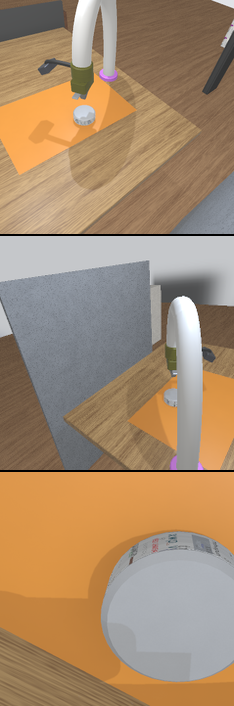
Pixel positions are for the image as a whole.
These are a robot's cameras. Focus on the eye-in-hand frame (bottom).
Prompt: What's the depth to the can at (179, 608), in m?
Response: 0.189 metres

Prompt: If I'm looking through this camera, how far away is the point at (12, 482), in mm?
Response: 205 millimetres

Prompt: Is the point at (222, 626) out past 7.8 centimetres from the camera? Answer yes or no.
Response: yes

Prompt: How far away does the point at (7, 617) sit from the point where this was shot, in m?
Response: 0.247 metres

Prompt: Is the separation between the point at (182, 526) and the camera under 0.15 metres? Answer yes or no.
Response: no

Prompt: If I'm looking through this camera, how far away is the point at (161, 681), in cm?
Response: 25.9 centimetres

